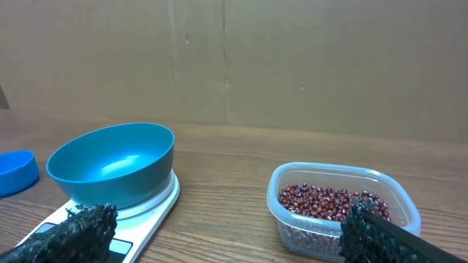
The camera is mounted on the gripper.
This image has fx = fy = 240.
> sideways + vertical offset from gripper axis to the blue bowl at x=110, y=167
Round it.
Left by 8 inches, down by 6 inches
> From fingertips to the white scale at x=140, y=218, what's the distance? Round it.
11 inches
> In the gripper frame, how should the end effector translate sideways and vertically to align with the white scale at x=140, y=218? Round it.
Left by 5 inches, down by 7 inches
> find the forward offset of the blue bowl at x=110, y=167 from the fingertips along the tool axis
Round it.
10 inches
